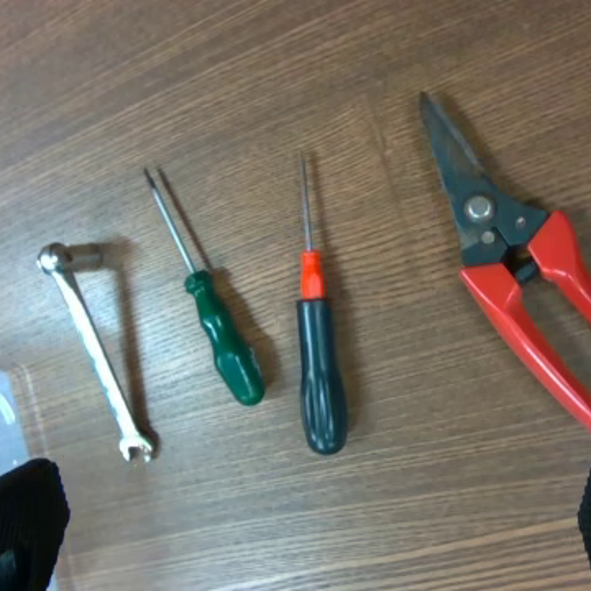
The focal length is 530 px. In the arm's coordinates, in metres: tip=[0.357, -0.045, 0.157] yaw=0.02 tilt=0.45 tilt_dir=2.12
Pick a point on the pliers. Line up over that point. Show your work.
Pliers: pixel (503, 229)
Where the gripper would land: (405, 351)
Offset right in the picture ~ 0.043 m
Offset up in the picture ~ 0.058 m
Picture right, in the arm's axes = (cos(yaw), sin(yaw)) = (cos(0.02), sin(0.02)) = (1.000, 0.020)
Picture up, in the arm's axes = (-sin(yaw), cos(yaw)) = (-0.020, 1.000)
Move = offset right * picture right + offset up * picture up = 0.043 * (1.000, 0.020) + 0.058 * (-0.020, 1.000) = (0.042, 0.059) m
Target = tip + move = (0.357, -0.045) + (0.042, 0.059) = (0.399, 0.014) m
Distance to move = sqrt(0.042**2 + 0.059**2) = 0.072 m
Already lined up (within 0.02 m)? 0.072 >= 0.02, so no
